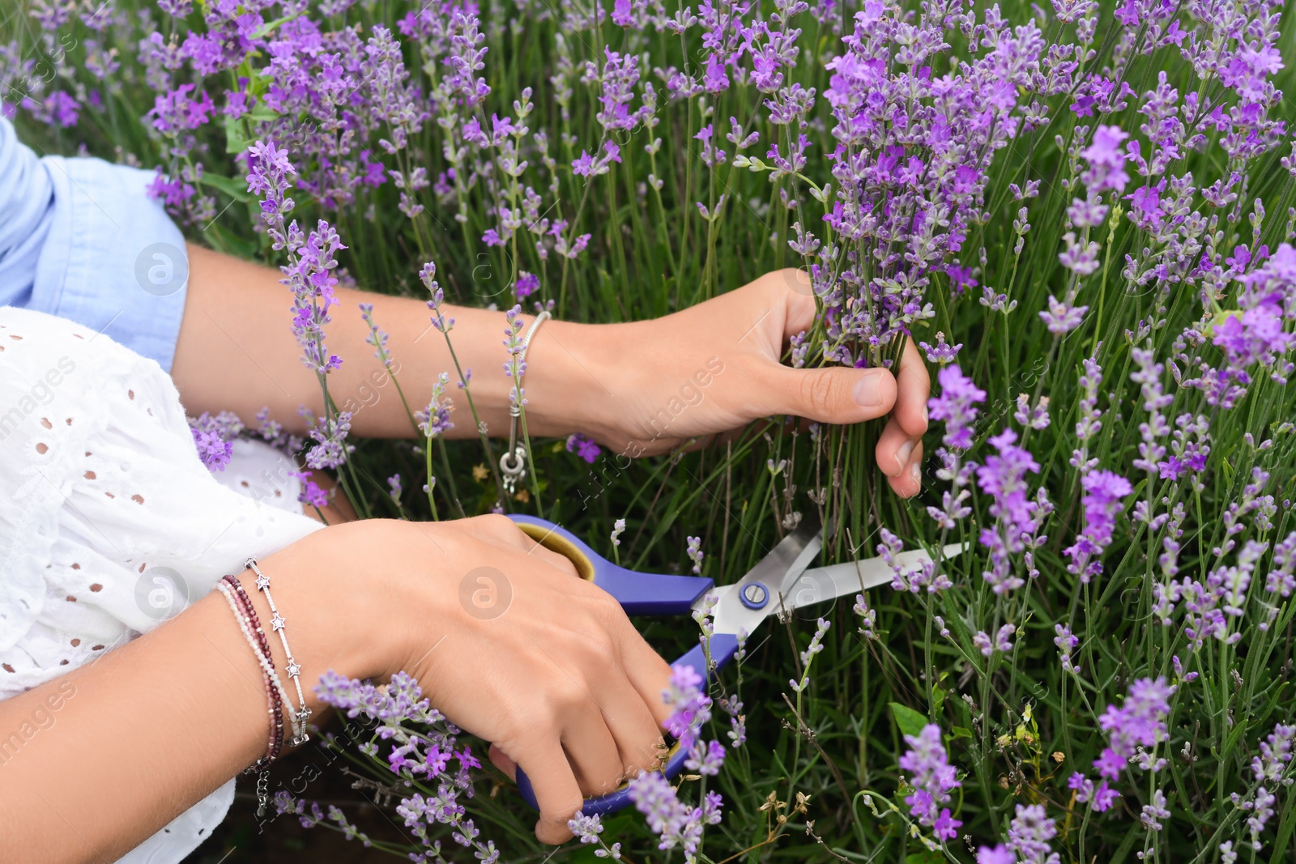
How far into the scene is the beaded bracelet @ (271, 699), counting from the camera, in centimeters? 51.2
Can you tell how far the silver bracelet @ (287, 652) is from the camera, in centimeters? 51.1
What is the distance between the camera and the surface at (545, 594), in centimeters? 54.1
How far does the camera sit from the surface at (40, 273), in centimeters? 64.3
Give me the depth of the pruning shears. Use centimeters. 58.7
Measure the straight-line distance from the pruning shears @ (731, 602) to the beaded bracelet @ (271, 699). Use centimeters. 19.0
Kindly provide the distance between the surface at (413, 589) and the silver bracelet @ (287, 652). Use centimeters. 5.1
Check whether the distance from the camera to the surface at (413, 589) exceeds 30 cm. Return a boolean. True
